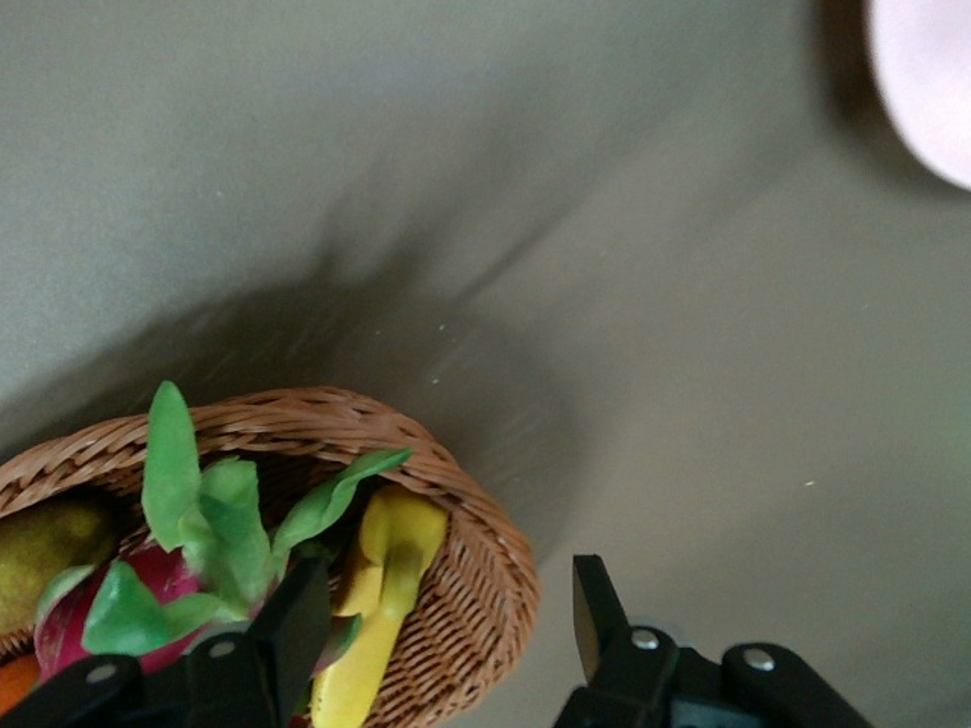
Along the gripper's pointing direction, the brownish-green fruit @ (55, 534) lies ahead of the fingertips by 90 mm.
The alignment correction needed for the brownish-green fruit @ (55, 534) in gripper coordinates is 178 mm left and 24 mm down.
